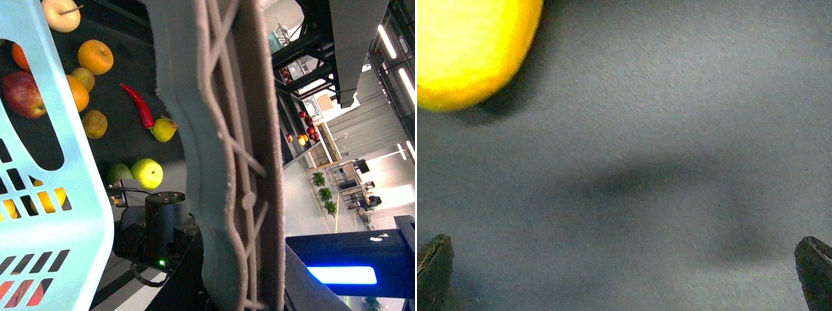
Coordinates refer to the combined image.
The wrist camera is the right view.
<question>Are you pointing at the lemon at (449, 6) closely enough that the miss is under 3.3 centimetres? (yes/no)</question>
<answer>no</answer>
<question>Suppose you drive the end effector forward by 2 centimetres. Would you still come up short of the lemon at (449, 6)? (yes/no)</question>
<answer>yes</answer>
